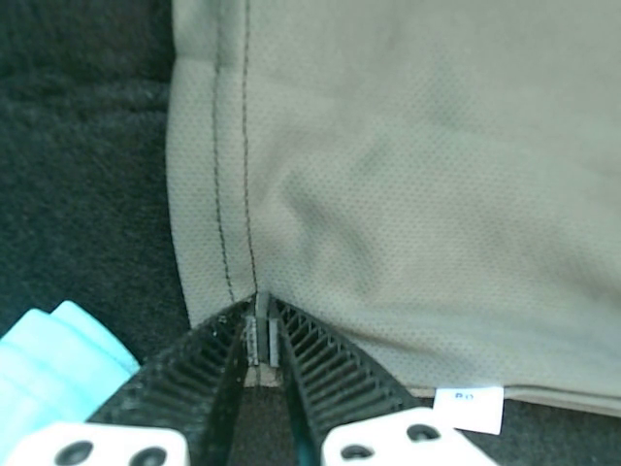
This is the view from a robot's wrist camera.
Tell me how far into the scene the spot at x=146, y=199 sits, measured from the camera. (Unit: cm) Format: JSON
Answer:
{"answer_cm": 13.3}
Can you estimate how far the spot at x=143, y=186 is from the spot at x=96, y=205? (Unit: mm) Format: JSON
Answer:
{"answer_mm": 16}
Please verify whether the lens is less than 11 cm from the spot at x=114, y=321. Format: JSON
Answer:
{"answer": false}
